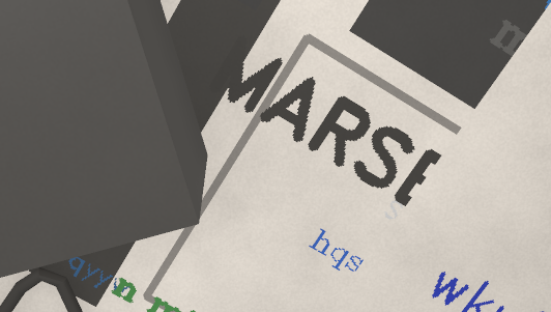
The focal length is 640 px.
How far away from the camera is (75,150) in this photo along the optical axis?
0.415 ft

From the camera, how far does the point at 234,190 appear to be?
190mm

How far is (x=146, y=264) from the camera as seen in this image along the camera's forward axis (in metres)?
0.194

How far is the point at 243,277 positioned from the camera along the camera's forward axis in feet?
0.648

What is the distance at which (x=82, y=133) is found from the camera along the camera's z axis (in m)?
0.126

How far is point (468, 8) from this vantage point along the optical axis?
7.14 inches

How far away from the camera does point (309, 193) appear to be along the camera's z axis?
0.629ft

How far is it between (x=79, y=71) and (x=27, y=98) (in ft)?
0.039

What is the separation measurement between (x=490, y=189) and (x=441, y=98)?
0.104 ft

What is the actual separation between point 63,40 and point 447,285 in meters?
0.139

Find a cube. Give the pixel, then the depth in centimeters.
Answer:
[36, 118], 12.4 centimeters

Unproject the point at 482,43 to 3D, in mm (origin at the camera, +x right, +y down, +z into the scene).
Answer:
(57, -31, 184)

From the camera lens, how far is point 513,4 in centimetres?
18.2

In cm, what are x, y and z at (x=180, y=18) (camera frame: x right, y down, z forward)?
(-2.6, -3.8, 17.6)
